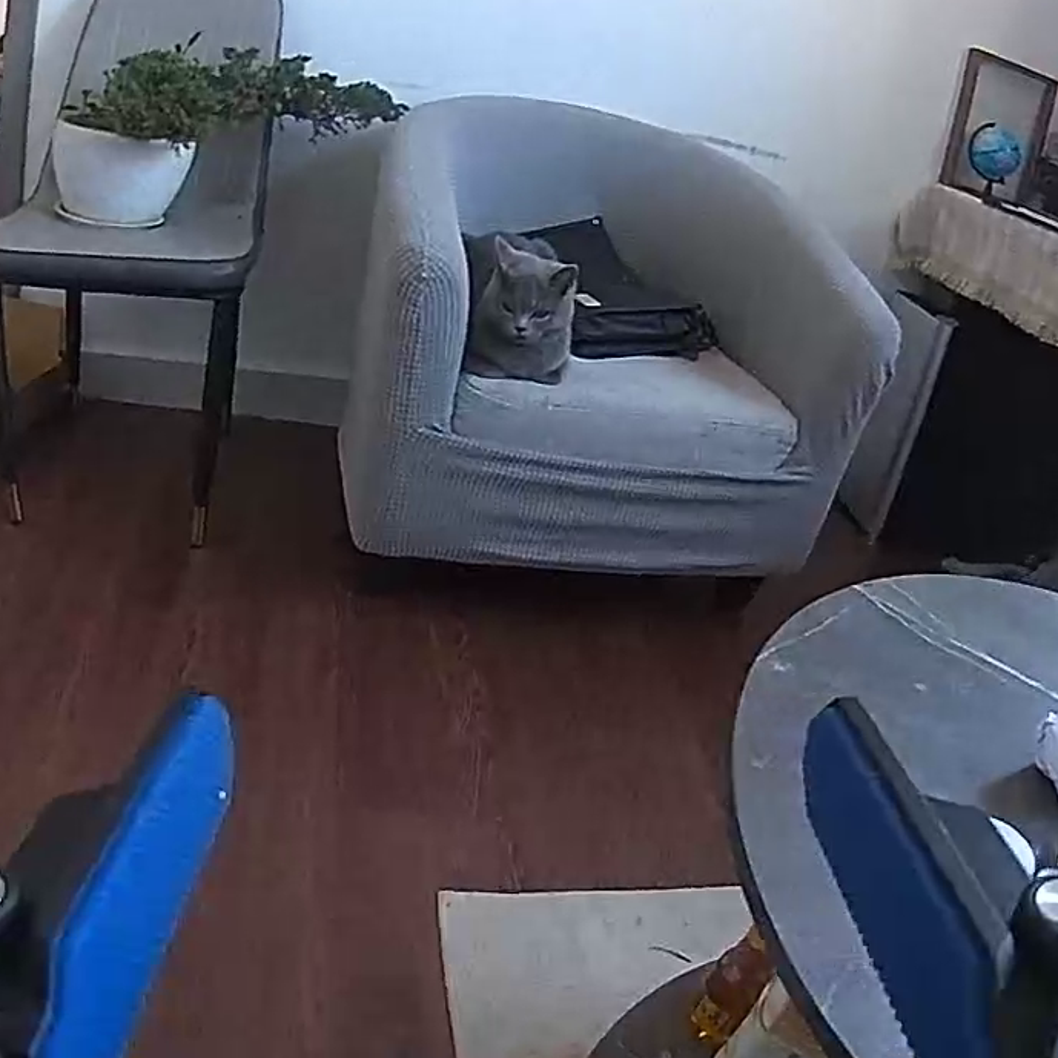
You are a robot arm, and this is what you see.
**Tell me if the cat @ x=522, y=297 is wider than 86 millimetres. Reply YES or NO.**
YES.

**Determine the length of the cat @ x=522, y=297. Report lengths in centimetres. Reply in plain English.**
End to end, the cat @ x=522, y=297 spans about 17.5 centimetres.

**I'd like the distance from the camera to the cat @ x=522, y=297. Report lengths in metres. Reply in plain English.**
The cat @ x=522, y=297 is at a depth of 1.101 metres.

